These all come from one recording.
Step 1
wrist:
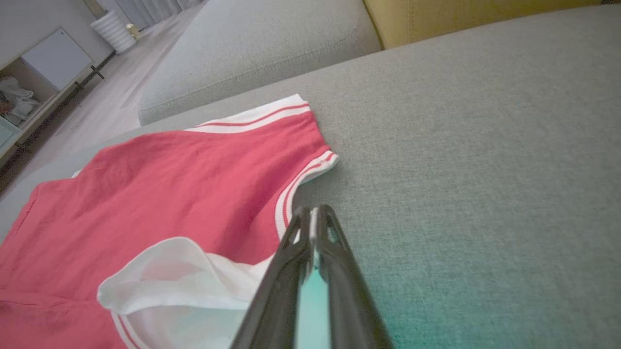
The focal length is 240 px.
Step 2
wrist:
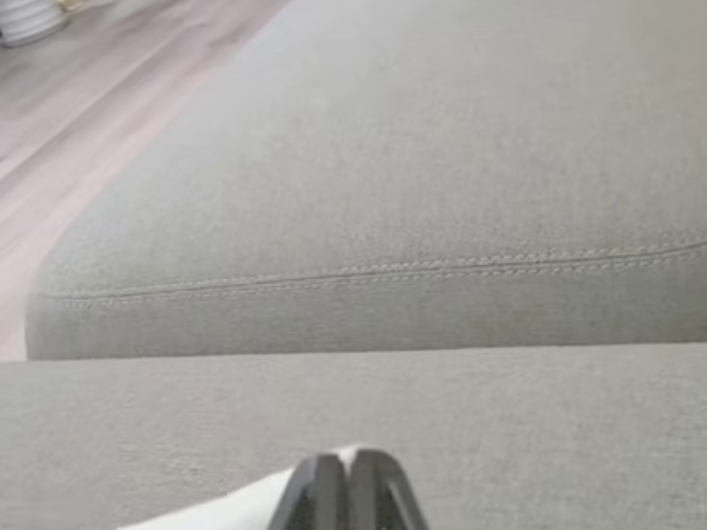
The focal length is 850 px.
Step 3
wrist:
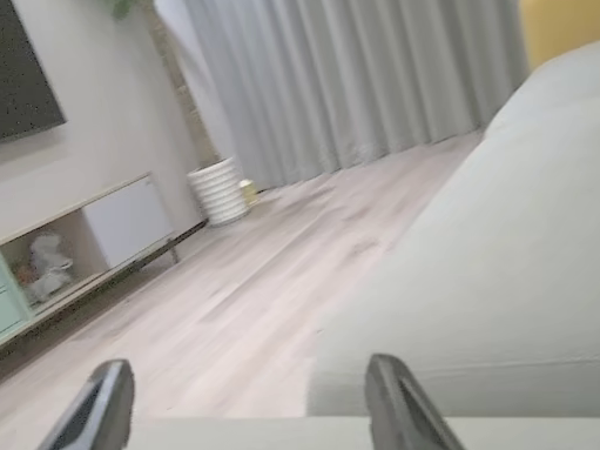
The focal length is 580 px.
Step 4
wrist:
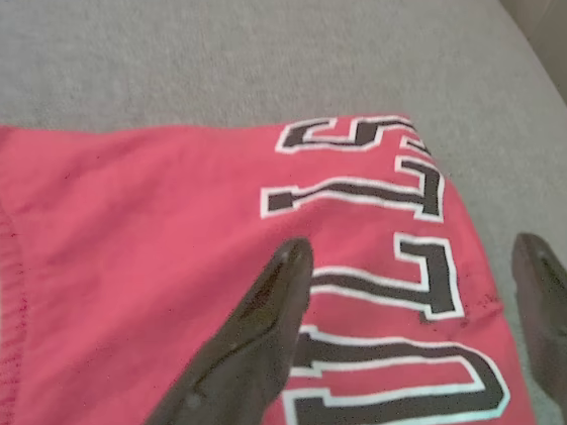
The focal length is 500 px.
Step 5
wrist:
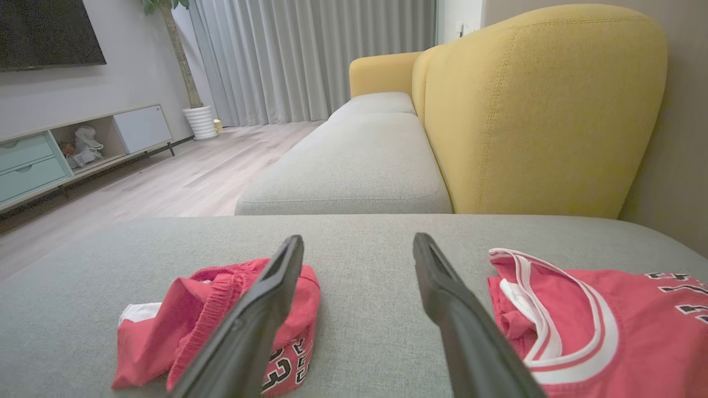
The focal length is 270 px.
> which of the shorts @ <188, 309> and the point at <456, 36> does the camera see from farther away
the point at <456, 36>
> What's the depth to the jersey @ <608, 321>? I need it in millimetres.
roughly 217 millimeters
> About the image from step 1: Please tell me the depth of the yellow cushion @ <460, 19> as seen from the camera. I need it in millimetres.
roughly 329 millimeters
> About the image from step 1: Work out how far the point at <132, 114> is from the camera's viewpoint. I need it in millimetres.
roughly 1451 millimeters
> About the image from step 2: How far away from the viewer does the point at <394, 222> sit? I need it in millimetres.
roughly 536 millimeters
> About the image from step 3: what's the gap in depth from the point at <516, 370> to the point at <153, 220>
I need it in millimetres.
roughly 2472 millimeters
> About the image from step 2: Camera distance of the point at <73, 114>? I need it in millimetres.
roughly 2377 millimeters
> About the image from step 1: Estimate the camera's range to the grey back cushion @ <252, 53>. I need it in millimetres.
roughly 455 millimeters
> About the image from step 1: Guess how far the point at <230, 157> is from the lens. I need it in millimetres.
roughly 208 millimeters
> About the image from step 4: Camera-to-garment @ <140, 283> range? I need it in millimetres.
roughly 152 millimeters
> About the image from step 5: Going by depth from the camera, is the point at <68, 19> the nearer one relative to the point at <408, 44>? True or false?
true
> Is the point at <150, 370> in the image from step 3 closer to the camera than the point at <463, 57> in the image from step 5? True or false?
false
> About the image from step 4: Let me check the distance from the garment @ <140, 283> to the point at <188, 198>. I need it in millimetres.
roughly 31 millimeters
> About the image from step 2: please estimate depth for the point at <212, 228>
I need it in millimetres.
roughly 592 millimeters
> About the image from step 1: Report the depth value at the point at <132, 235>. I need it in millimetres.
roughly 199 millimeters
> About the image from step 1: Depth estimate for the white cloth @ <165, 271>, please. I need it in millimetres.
roughly 127 millimeters
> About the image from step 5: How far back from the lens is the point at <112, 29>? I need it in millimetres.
roughly 2356 millimeters
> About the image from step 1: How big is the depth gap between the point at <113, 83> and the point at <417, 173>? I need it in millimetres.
roughly 1867 millimeters
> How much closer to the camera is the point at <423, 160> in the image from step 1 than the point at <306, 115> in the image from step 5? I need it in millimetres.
3631 millimeters
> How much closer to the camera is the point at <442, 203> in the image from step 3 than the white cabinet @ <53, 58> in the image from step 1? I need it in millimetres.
831 millimeters
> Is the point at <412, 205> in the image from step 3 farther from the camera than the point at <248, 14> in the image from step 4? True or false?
true
